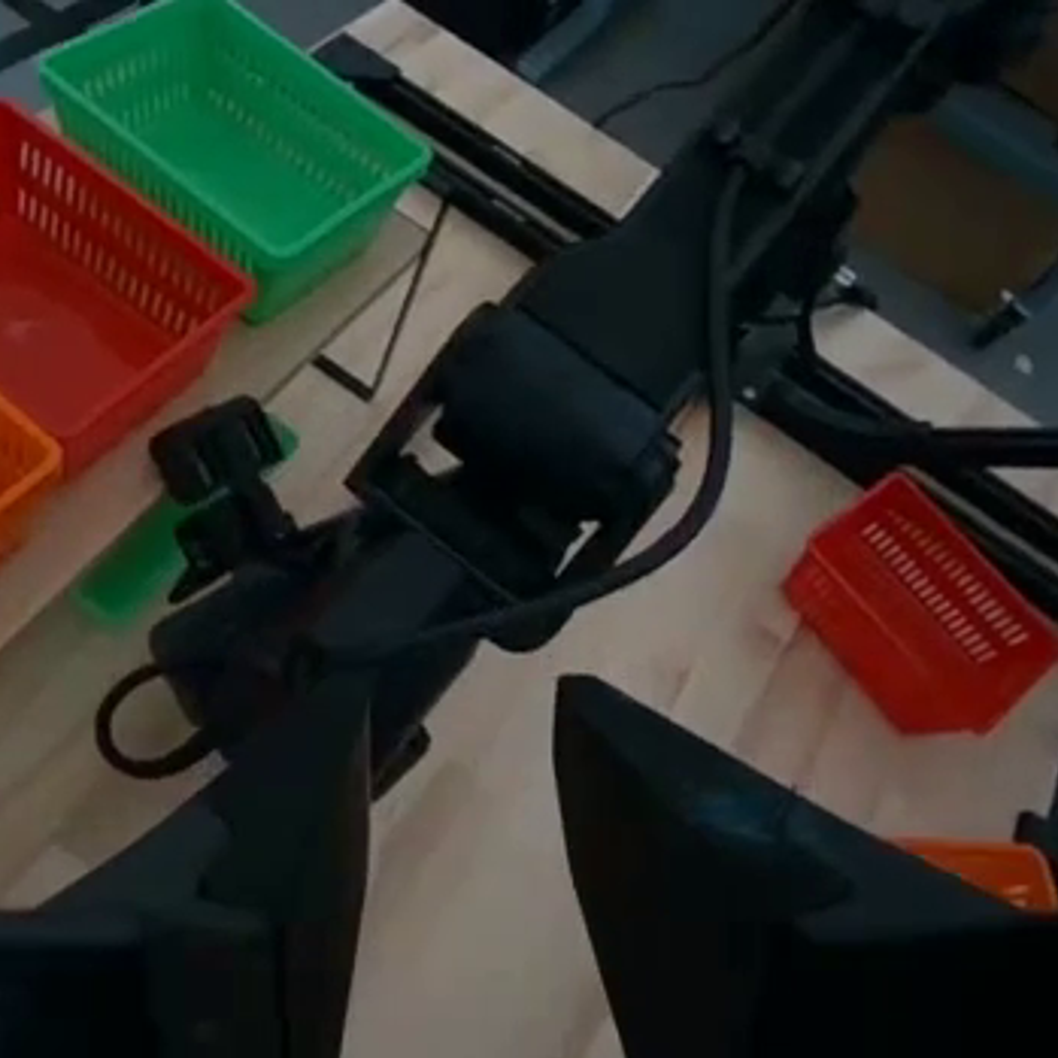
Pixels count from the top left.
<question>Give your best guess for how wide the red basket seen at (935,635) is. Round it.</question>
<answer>Side to side, the width of the red basket seen at (935,635) is about 6 inches.</answer>
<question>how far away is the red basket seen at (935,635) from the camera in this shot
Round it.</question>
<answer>The range from the camera to the red basket seen at (935,635) is 26 inches.</answer>
